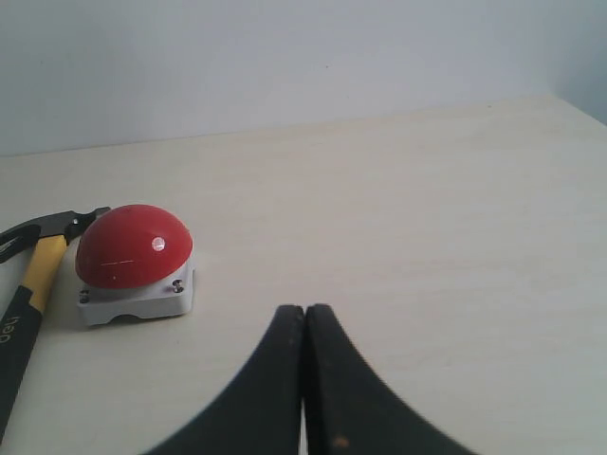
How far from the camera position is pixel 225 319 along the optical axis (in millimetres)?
351

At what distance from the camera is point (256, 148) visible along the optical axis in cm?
60.2

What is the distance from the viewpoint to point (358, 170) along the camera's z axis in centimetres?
53.1

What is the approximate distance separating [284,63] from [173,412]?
1.478 ft

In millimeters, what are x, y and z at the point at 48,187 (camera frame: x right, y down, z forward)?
(-299, -25, 556)

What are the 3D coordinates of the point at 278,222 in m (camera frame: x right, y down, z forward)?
(-0.023, 0.013, 0.456)

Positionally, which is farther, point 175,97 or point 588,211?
point 175,97

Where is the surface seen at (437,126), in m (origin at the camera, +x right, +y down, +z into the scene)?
(0.175, -0.107, 0.608)

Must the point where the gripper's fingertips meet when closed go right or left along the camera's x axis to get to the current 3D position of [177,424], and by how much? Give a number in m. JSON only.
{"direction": "left", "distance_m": 0.076}

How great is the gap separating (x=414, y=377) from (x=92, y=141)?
536 millimetres

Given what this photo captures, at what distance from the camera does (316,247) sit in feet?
1.365

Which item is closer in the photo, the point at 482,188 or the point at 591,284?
the point at 591,284

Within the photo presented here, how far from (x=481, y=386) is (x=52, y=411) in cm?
26.8

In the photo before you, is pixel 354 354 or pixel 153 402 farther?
pixel 153 402

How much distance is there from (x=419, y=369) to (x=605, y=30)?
1.853ft

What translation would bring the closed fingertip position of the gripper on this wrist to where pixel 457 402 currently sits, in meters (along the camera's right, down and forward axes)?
(0.091, 0.082, 0.161)

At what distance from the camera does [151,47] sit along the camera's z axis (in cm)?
58.1

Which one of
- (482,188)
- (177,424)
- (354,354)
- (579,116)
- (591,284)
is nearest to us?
(354,354)

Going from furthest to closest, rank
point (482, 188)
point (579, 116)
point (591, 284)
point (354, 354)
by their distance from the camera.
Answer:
point (579, 116) → point (482, 188) → point (591, 284) → point (354, 354)

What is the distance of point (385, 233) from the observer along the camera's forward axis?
0.425 metres

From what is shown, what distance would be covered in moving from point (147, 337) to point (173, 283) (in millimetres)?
43

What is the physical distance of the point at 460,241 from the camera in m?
0.407

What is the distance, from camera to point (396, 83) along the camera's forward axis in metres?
0.636

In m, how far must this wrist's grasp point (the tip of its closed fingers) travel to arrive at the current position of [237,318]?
0.241

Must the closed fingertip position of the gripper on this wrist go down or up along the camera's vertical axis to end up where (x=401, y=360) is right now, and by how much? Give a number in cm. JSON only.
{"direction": "down", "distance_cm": 6.6}

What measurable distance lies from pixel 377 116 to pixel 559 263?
0.344 meters

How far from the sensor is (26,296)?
348mm
